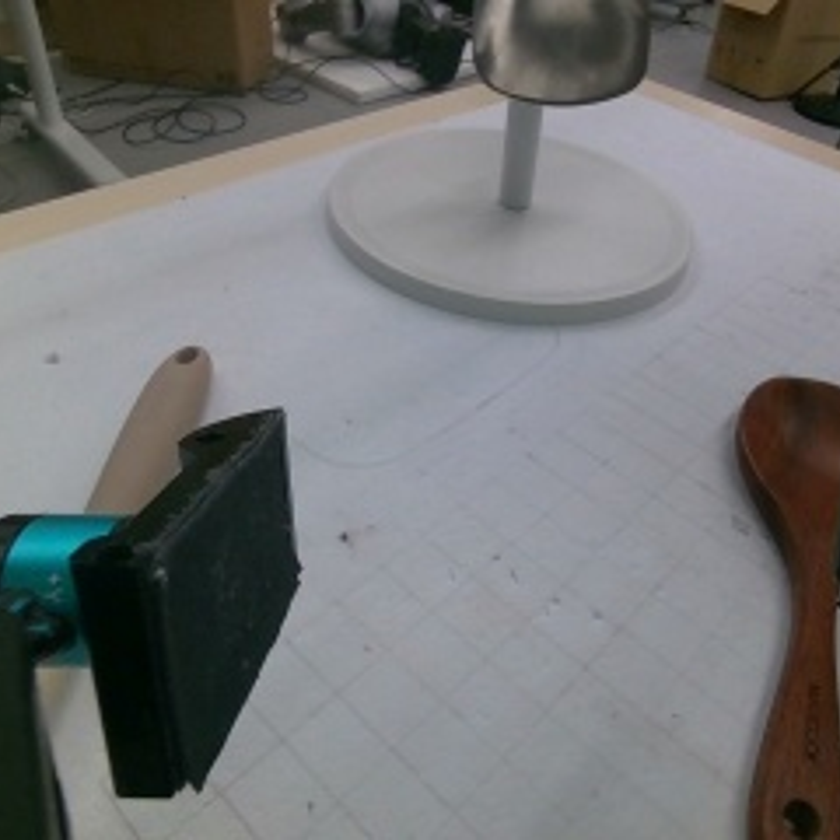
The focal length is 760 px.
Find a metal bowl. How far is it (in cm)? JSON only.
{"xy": [558, 43], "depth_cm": 34.4}
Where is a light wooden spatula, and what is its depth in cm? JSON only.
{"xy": [152, 421], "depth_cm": 27.0}
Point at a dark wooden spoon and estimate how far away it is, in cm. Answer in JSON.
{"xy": [796, 526], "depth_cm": 27.0}
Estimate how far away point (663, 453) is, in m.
0.312
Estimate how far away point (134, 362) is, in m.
0.316
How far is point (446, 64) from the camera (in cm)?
226.1
